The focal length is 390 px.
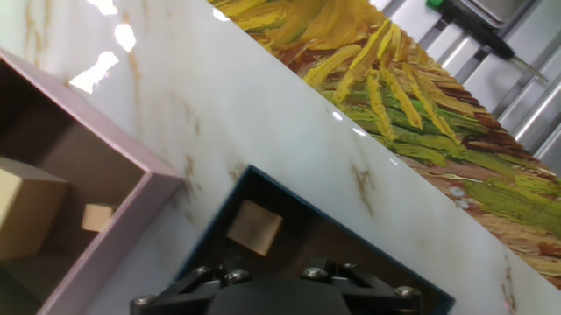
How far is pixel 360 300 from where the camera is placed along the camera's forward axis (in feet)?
0.39

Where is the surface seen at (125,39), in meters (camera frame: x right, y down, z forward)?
(-0.132, -0.096, 0.333)

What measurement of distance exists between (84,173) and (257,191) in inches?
5.51

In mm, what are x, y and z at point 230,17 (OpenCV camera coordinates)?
(-44, -114, 331)

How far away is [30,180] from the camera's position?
27.0 cm

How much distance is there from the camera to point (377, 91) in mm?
321

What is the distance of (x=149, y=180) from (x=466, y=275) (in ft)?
0.80

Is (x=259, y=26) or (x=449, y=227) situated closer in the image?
(x=449, y=227)

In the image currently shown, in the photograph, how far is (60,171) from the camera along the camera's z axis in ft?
1.05

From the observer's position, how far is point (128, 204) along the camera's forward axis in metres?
0.25

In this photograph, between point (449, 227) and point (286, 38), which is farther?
point (286, 38)

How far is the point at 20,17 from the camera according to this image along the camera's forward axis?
337mm

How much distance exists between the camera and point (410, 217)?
30.9cm

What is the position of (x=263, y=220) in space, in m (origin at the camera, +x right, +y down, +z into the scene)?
(-0.015, 0.050, 0.293)

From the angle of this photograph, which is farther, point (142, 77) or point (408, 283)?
point (142, 77)

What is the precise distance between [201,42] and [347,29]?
122 mm

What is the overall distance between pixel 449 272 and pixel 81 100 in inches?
12.60

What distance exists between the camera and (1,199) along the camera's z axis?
0.845 feet

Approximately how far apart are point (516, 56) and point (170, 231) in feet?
1.02

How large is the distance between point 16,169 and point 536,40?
0.41m

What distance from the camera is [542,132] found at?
0.31 m
